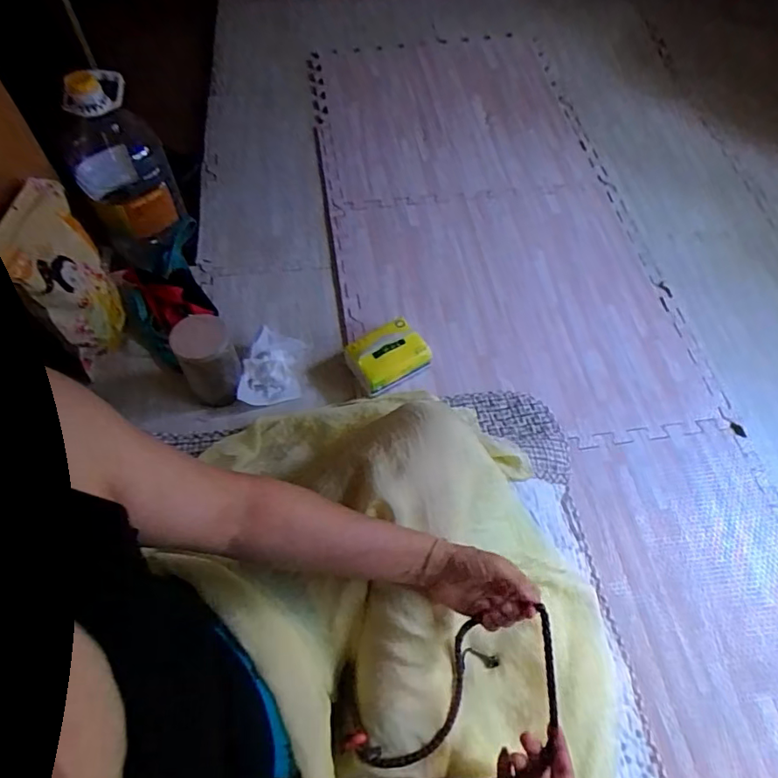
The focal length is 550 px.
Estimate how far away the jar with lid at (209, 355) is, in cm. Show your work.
Edge pixels: (188, 315), (229, 404)
True size ≈ 15.0 cm
Size in the image = √((229 − 188)² + (404 − 315)²) = 98 px
Depth = focal length × true size ÷ size in the image = 550 × 15.0 ÷ 98 = 84.2 cm
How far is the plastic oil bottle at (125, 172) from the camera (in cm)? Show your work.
Edge pixels: (62, 79), (168, 260)
True size ≈ 35.7 cm
Size in the image = √((168 − 62)² + (260 − 79)²) = 210 px
Depth = focal length × true size ÷ size in the image = 550 × 35.7 ÷ 210 = 93.5 cm
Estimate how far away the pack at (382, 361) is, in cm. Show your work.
Edge pixels: (354, 375), (421, 335)
True size ≈ 12.6 cm
Size in the image = √((421 − 354)² + (375 − 335)²) = 78 px
Depth = focal length × true size ÷ size in the image = 550 × 12.6 ÷ 78 = 88.8 cm
